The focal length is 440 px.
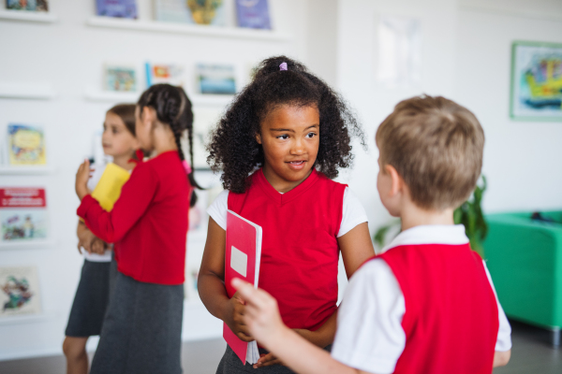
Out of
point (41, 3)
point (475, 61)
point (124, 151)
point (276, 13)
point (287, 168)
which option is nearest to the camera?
point (287, 168)

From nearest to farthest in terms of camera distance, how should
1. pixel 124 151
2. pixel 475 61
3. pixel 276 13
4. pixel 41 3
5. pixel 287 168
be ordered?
pixel 287 168 → pixel 124 151 → pixel 41 3 → pixel 276 13 → pixel 475 61

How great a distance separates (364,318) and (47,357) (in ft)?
8.50

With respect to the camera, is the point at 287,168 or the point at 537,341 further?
the point at 537,341

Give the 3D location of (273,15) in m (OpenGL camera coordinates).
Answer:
(-0.05, 1.21, -3.10)

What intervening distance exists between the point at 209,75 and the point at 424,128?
2.42m

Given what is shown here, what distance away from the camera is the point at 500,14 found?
3676mm

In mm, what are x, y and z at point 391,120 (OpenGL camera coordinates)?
(192, 116, -762)

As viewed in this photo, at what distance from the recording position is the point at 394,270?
68 centimetres

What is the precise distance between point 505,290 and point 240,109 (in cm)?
261

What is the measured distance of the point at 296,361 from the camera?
69 centimetres

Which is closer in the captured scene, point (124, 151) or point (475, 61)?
point (124, 151)

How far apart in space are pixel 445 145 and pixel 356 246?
389mm

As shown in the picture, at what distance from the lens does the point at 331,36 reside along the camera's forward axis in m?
2.89

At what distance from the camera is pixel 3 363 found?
8.34ft

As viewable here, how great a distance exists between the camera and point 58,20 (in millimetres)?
2619

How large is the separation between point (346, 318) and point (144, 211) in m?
1.05

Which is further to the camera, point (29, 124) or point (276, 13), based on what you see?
point (276, 13)

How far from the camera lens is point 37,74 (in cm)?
262

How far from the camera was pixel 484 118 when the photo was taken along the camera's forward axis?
3717 mm

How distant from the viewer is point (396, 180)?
29.7 inches

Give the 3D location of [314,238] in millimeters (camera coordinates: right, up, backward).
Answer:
(77, -121, -1026)

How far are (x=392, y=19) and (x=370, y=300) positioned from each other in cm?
264
